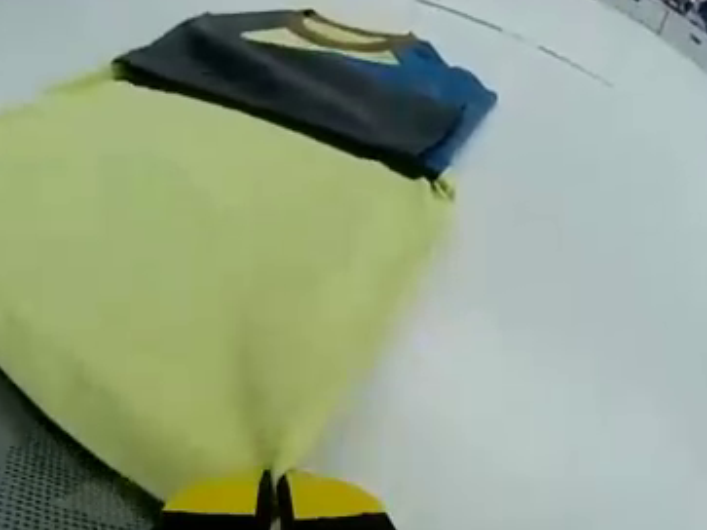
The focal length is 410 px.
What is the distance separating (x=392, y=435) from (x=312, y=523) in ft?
0.345

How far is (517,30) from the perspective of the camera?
1.550 feet

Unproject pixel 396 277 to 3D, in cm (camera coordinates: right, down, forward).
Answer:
(2.3, 0.7, 21.9)

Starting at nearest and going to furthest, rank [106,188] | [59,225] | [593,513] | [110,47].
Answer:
[593,513] → [59,225] → [106,188] → [110,47]

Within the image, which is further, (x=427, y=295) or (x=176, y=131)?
(x=176, y=131)

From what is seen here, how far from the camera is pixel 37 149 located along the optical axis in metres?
0.233

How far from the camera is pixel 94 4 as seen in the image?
466 mm

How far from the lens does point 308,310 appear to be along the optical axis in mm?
190

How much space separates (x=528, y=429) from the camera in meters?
0.185

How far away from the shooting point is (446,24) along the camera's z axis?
441 millimetres

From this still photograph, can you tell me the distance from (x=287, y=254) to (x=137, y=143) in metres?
0.144

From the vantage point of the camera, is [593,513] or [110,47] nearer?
[593,513]

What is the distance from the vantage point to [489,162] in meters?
0.291

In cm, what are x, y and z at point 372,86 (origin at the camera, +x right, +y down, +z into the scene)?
(2.1, -14.7, 32.1)

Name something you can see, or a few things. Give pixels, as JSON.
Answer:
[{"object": "white table", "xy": [633, 254]}]

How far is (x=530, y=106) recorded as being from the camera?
1.152ft

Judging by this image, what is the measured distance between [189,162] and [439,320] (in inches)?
6.97

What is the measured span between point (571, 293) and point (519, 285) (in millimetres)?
40
